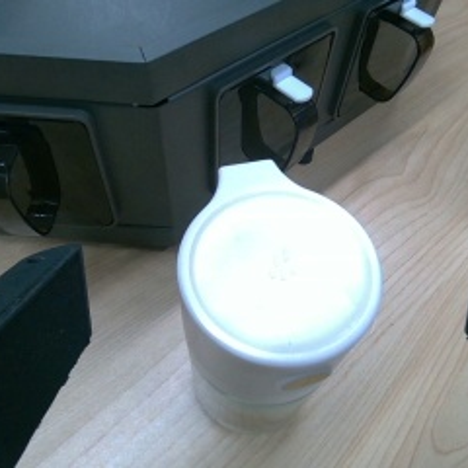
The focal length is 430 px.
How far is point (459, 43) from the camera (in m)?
0.512
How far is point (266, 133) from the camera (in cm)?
26.7
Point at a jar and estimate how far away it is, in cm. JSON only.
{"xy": [275, 301], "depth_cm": 15.8}
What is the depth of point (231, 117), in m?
0.250
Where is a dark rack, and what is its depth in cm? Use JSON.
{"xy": [112, 108], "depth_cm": 20.4}
